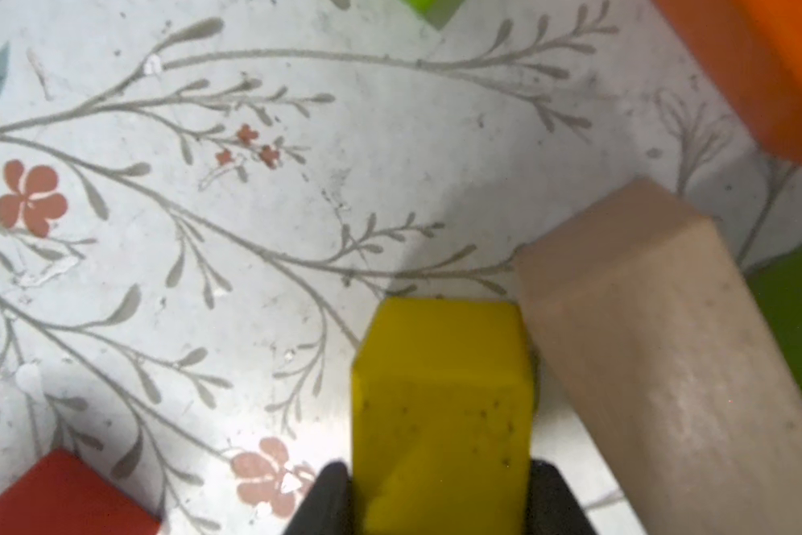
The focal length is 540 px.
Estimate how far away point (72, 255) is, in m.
0.12
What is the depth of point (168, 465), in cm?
12.1
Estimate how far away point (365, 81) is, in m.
0.10
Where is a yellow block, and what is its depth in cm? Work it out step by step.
Position in the image: (444, 366)
Endpoints: (353, 489), (526, 489)
Apparent span = 526 - 353 = 173 px
Real span ≈ 2.6 cm
Depth = focal length * real span / apparent span = 540 * 2.6 / 173 = 8.1 cm
